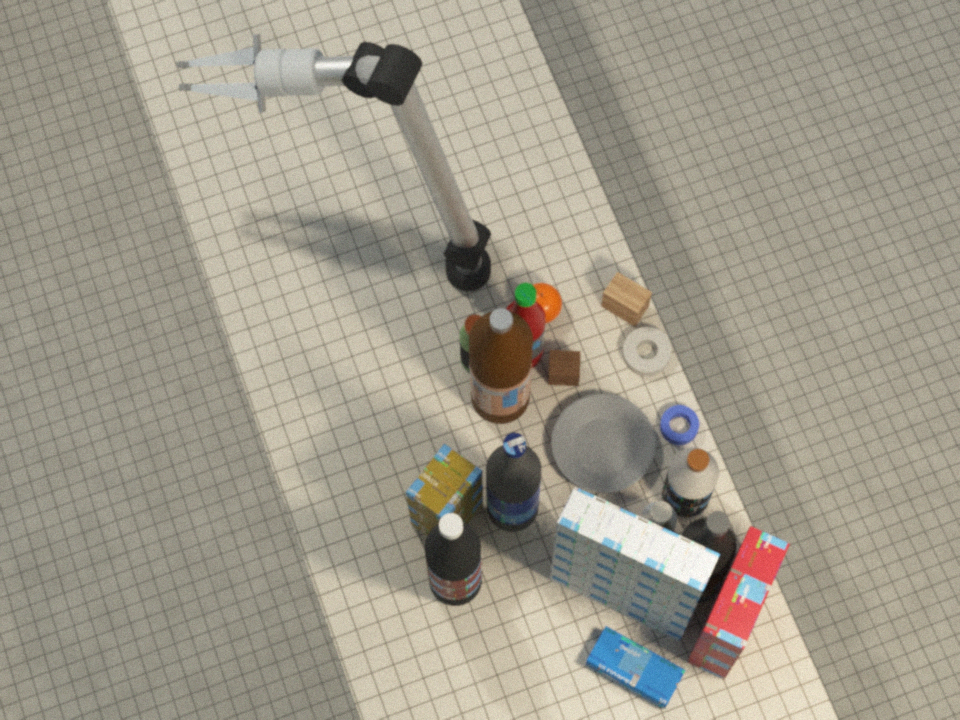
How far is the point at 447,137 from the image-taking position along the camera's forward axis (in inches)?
113.34

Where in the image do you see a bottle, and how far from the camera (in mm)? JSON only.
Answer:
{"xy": [500, 366], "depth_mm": 2491}

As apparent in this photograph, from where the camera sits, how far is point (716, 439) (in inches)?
132.64

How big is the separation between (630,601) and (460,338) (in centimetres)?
45.1

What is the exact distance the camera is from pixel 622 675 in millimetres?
2549

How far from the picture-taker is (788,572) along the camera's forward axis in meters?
3.281

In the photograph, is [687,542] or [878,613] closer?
[687,542]

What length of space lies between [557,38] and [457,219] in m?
1.169

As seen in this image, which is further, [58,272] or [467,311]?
[58,272]

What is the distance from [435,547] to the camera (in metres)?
2.424

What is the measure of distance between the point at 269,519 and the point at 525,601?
833 mm

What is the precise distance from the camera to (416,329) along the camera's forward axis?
2767 mm

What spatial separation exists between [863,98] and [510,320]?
1.451 meters

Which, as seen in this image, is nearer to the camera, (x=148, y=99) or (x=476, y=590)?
(x=476, y=590)

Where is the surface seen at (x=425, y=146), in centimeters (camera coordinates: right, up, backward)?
(-7.2, 28.2, -242.2)

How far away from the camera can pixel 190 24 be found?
116.25 inches

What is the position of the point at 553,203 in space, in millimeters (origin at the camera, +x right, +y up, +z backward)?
(114, 242, -2838)

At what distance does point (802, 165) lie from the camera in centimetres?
356.2
